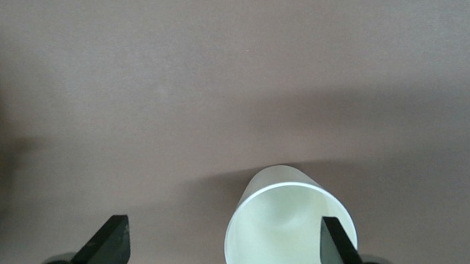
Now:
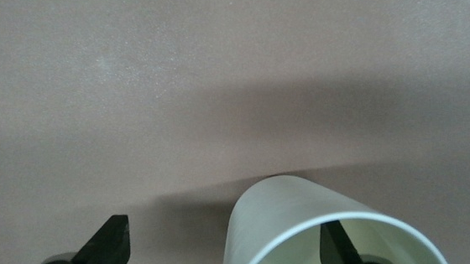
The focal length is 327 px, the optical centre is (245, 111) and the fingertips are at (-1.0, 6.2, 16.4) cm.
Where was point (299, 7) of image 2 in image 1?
[294, 49]
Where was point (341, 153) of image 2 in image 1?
[322, 148]
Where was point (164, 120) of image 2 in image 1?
[202, 127]
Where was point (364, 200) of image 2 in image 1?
[334, 185]
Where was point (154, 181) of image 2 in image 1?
[195, 169]
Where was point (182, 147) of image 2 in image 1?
[214, 145]
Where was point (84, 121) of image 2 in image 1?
[149, 127]
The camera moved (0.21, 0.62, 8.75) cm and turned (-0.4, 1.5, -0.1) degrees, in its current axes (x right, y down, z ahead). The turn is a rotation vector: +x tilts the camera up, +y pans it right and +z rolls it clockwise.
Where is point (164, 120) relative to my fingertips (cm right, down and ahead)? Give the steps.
Match in image 1: (202, 127)
Lens distortion: small
With the camera's turn undone = (202, 127) rotated by (0.4, -1.5, 0.1) degrees = (193, 125)
Shift in x = 193 - 164 = 29 px
Pixels from centre = 193 - 245 = -52 px
Depth = (focal length · move right - pixels from centre · move ahead) / shift = (327 · 0.21 - (-52) · 8.75) / 29 = (68.67 - (-455)) / 29 = 523.67 / 29 = 18.1 cm
Right of the camera = (x - centre x) · depth / focal length = (164 - 245) · 18.1 / 327 = -4.5 cm
Down from the camera = (y - centre y) · depth / focal length = (120 - 111) · 18.1 / 327 = 0.5 cm
Offset = (right, down, depth) - fingertips = (-4.5, 0.5, 18.1) - (-1.0, 6.2, 16.4) = (-3.5, -5.7, 1.7) cm
Between the fingers? no
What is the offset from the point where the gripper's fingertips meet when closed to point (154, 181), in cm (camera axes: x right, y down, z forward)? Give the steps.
Match in image 1: (195, 169)
Lens distortion: small
With the camera's turn undone = (195, 169) rotated by (0.4, -1.5, 0.1) degrees = (186, 167)
Shift in x = 186 - 154 = 32 px
Pixels from centre = 186 - 245 = -59 px
Depth = (focal length · move right - pixels from centre · move ahead) / shift = (327 · 0.21 - (-59) · 8.75) / 32 = (68.67 - (-516.25)) / 32 = 584.92 / 32 = 18.3 cm
Right of the camera = (x - centre x) · depth / focal length = (154 - 245) · 18.3 / 327 = -5.1 cm
Down from the camera = (y - centre y) · depth / focal length = (181 - 111) · 18.3 / 327 = 3.9 cm
Offset = (right, down, depth) - fingertips = (-5.1, 3.9, 18.3) - (-1.0, 6.2, 16.4) = (-4.1, -2.3, 1.9) cm
Between the fingers? no
